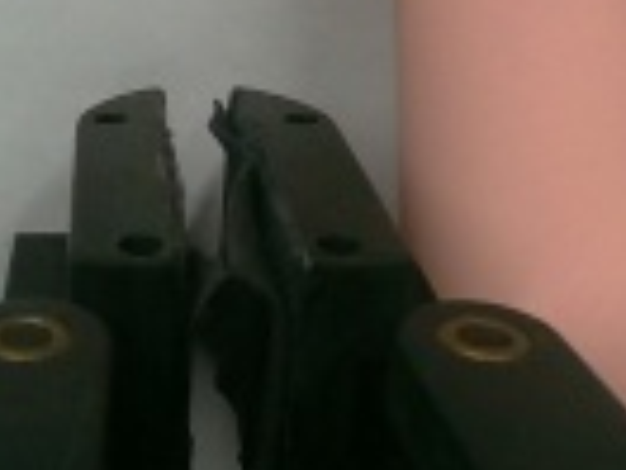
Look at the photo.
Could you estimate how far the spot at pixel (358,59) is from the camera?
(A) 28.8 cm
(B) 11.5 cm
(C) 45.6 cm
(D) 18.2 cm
B
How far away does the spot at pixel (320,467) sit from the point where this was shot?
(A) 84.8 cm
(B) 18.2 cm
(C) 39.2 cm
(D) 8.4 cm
D
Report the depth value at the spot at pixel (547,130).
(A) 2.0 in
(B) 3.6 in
B
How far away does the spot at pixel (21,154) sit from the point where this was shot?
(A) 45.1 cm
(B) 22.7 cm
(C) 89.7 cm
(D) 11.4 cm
D
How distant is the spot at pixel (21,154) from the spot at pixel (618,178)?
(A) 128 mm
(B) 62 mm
B
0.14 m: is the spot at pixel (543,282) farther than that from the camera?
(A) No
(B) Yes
A
